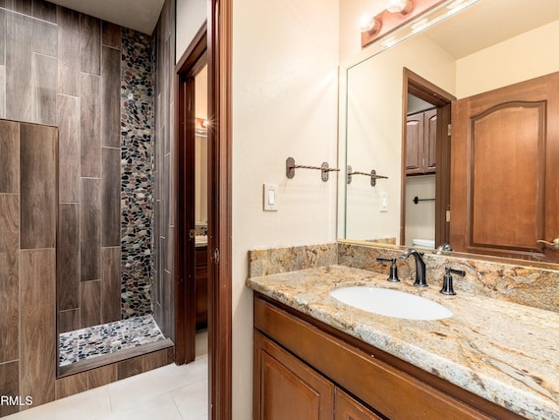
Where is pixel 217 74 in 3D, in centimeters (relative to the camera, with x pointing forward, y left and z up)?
(114, 26, 58)

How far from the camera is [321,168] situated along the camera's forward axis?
1.42 meters

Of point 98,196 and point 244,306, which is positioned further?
point 98,196

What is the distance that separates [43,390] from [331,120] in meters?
2.31

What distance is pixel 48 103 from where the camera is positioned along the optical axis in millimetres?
2243

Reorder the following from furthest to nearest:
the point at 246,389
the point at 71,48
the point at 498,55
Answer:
the point at 71,48 > the point at 246,389 > the point at 498,55

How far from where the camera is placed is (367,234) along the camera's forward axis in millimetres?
1427

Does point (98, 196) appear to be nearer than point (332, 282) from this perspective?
No

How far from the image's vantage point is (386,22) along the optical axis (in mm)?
1283

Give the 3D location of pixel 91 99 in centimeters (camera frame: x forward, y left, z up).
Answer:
(243, 171, 100)

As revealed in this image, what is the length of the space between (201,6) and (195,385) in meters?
2.40

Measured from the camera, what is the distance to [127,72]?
260 cm

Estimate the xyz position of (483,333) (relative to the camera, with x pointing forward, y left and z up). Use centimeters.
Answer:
(67, -50, -31)

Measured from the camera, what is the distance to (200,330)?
263 centimetres

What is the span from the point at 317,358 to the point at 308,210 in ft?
2.32

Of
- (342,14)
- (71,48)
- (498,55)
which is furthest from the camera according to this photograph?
(71,48)

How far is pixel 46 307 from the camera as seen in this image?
1.56 metres

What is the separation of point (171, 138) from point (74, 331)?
191 cm

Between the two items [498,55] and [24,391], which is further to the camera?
[24,391]

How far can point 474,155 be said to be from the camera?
1.04m

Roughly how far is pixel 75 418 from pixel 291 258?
60.7 inches

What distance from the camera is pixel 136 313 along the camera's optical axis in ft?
8.79

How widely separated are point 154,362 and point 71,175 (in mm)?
1743
